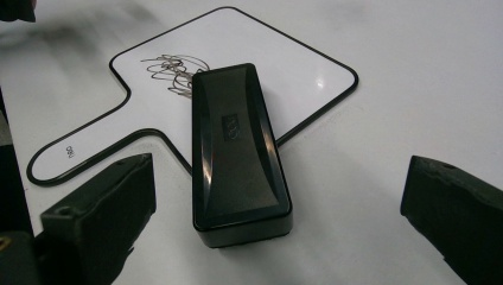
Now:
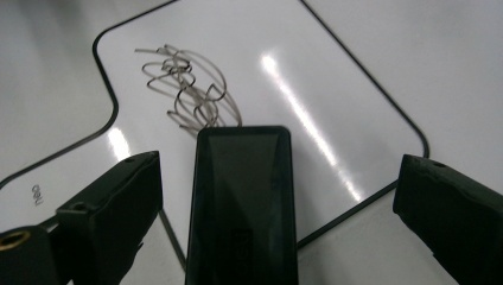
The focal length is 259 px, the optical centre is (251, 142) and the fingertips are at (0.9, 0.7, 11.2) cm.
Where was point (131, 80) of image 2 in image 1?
[139, 76]
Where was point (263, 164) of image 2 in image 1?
[239, 82]
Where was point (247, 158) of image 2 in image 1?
[227, 81]
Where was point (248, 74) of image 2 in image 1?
[223, 58]
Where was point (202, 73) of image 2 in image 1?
[191, 64]
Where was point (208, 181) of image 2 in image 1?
[202, 96]
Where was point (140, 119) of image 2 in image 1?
[148, 96]
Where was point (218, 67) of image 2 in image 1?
[202, 59]
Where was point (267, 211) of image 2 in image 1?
[247, 107]
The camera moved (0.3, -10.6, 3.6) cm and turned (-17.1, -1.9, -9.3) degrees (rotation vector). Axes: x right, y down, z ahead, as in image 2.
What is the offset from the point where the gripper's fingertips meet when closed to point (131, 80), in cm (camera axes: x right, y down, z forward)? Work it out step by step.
In image 1: (139, 76)
Lens distortion: small
Without the rotation = (139, 76) rotated by (17.1, 1.9, 9.3) degrees = (154, -34)
Shift in y = -34 - 80 = -114 px
Pixels from centre = -34 - 142 = -176 px
Depth = (focal length * move down - pixels from centre * move ahead) / shift = (259 * (-10.6) - (-176) * 3.6) / (-114) = (-2745.4 - (-633.6)) / (-114) = -2111.8 / (-114) = 18.5 cm
Right of the camera = (x - centre x) * depth / focal length = (131 - 251) * 18.5 / 259 = -8.6 cm
Down from the camera = (y - centre y) * depth / focal length = (80 - 142) * 18.5 / 259 = -4.4 cm
From the fingertips = (right, down, depth) - fingertips = (-8.6, -4.4, 18.5) - (0.9, 0.7, 11.2) = (-9.5, -5.1, 7.3) cm
Between the fingers? no
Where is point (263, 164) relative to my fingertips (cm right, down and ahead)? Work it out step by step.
In image 1: (239, 82)
Lens distortion: small
Without the rotation = (239, 82) rotated by (17.1, 1.9, 9.3) degrees = (265, -9)
Shift in y = -9 - 164 = -173 px
Pixels from centre = -9 - 142 = -151 px
Depth = (focal length * move down - pixels from centre * move ahead) / shift = (259 * (-10.6) - (-151) * 3.6) / (-173) = (-2745.4 - (-543.6)) / (-173) = -2201.8 / (-173) = 12.7 cm
Right of the camera = (x - centre x) * depth / focal length = (263 - 251) * 12.7 / 259 = 0.6 cm
Down from the camera = (y - centre y) * depth / focal length = (164 - 142) * 12.7 / 259 = 1.1 cm
From the fingertips = (right, down, depth) - fingertips = (0.6, 1.1, 12.7) - (0.9, 0.7, 11.2) = (-0.3, 0.4, 1.5) cm
Between the fingers? maybe
